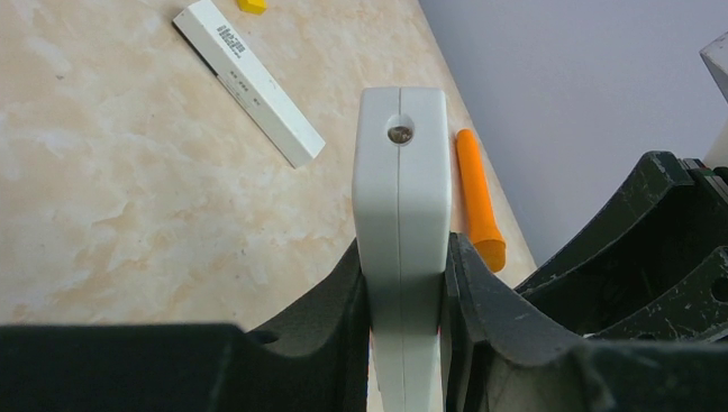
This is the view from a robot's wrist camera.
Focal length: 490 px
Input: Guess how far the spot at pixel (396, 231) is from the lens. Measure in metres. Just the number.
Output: 0.101
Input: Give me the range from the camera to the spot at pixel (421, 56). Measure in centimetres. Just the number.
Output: 75.9
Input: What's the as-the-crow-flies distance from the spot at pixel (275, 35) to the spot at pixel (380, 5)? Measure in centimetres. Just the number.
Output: 28.3
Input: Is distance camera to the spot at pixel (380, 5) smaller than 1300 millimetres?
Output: yes
